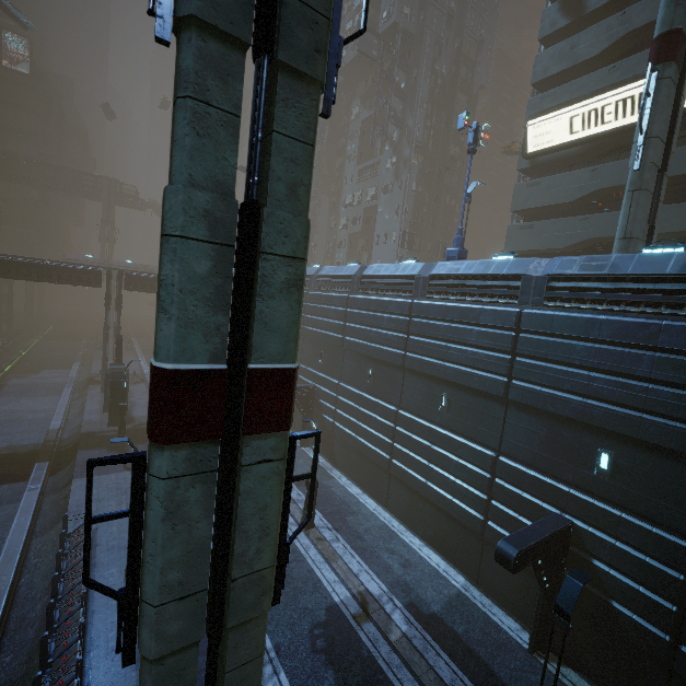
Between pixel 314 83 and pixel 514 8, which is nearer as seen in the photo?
pixel 314 83

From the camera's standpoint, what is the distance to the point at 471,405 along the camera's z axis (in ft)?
51.3

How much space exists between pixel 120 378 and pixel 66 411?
30.1 ft

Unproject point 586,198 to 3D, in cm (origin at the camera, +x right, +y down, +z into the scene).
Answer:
(1590, -941, 2271)

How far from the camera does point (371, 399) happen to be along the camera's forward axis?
21118 millimetres

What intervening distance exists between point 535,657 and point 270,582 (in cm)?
1193

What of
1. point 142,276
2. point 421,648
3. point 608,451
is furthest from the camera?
point 142,276

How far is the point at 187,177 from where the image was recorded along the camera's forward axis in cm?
462

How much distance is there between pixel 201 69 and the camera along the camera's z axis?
4.51 m

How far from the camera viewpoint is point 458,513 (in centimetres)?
1576

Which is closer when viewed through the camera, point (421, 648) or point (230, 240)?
point (230, 240)

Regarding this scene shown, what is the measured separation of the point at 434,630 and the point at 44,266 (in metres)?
37.4

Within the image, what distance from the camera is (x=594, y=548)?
450 inches

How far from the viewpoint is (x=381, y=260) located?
4288cm

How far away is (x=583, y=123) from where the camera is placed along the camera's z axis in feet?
72.3

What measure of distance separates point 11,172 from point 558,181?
84381mm

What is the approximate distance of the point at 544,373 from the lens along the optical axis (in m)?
12.9

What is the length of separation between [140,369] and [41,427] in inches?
688

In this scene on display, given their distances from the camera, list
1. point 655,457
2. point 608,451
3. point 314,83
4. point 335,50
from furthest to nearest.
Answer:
point 608,451, point 655,457, point 335,50, point 314,83

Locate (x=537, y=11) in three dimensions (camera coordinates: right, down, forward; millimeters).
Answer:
(44352, -75461, 79008)

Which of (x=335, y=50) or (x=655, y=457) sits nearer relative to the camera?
(x=335, y=50)

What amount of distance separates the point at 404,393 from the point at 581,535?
9473mm

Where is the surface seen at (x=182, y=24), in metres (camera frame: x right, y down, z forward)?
(-2.05, -4.06, 4.44)
